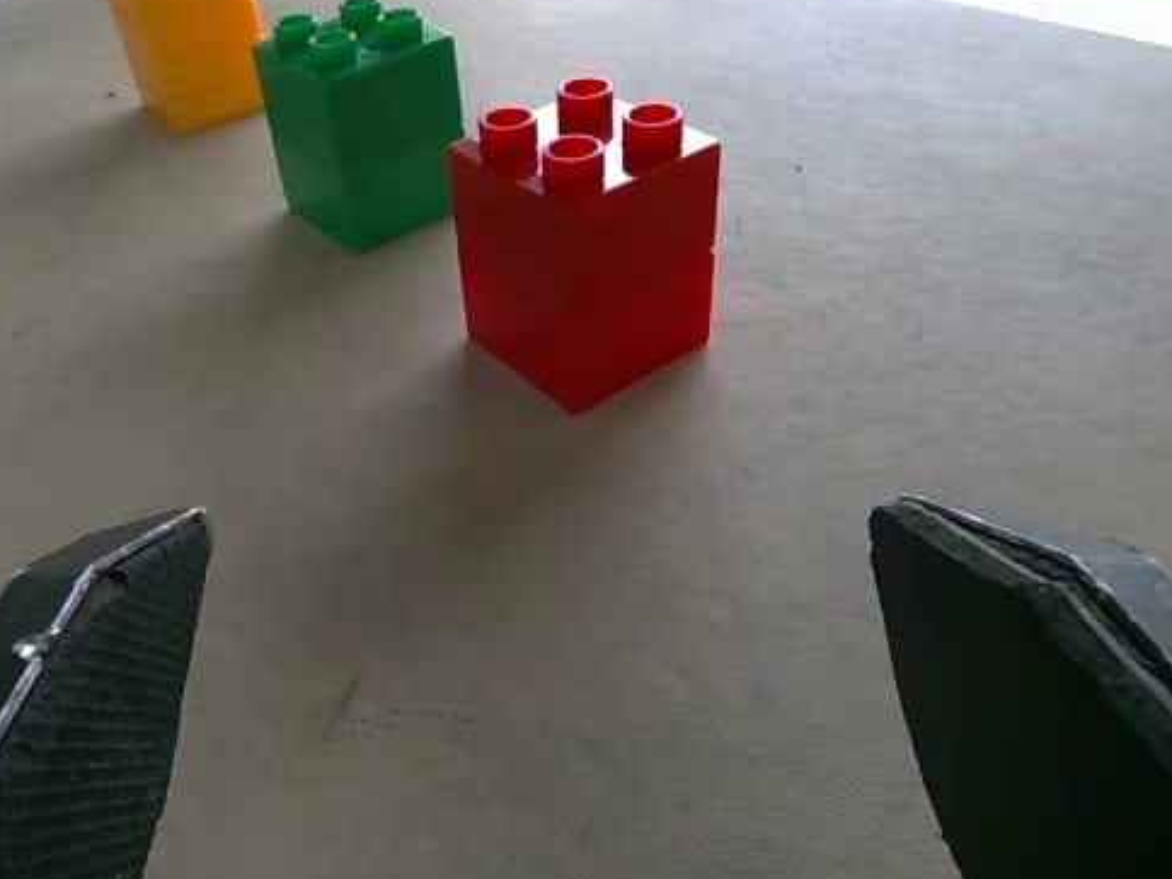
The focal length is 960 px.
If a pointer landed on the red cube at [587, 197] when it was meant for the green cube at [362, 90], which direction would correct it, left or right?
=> Left.
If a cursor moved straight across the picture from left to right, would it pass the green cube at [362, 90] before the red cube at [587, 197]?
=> Yes.
